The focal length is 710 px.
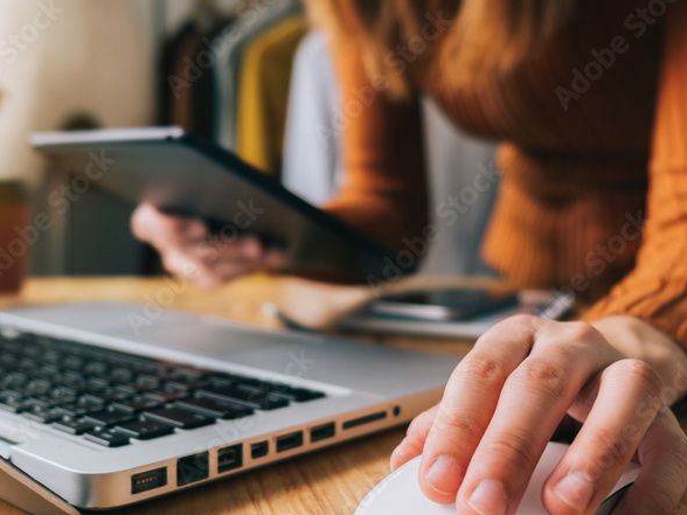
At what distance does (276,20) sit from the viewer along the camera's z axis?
1953 mm

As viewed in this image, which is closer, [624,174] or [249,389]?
[249,389]

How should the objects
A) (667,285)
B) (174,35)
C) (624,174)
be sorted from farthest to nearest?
(174,35) → (624,174) → (667,285)

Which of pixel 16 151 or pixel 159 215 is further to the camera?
pixel 16 151

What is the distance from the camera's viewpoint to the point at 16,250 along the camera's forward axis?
968mm

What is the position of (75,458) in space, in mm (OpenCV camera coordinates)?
(-127, 95, 328)

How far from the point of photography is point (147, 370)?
489 millimetres

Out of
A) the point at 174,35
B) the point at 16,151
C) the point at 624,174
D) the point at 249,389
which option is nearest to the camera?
the point at 249,389

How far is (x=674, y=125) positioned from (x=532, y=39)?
0.73ft

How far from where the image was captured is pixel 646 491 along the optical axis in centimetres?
33

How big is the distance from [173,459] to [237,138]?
1.68 meters

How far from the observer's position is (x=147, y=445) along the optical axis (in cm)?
35

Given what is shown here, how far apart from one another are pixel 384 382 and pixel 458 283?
62 centimetres

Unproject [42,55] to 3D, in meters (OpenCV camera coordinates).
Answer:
(-0.73, -0.49, 1.70)

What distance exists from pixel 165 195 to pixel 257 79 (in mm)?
1172

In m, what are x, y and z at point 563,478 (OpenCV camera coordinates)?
(0.09, 0.09, 0.29)

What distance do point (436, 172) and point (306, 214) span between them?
3.89 ft

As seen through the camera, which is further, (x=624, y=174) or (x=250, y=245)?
(x=624, y=174)

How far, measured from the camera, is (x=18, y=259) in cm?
97

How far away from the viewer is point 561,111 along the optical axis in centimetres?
96

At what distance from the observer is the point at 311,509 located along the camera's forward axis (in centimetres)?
35

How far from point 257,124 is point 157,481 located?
1632 mm

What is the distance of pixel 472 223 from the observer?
1.68m
